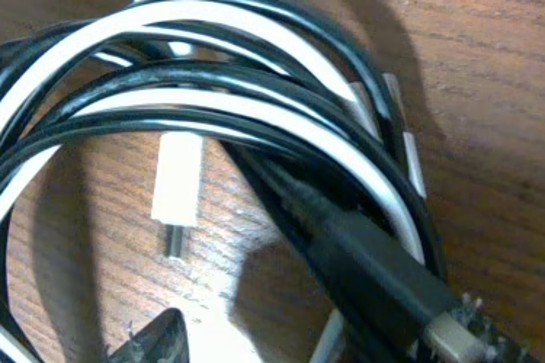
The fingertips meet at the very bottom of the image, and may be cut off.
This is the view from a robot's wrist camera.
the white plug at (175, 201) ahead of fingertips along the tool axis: 2.8 cm
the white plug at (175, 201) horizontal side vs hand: Left
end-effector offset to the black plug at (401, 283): Right: 1.5 cm; up: 3.0 cm; back: 1.6 cm
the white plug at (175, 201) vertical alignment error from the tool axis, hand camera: Up: 2.2 cm
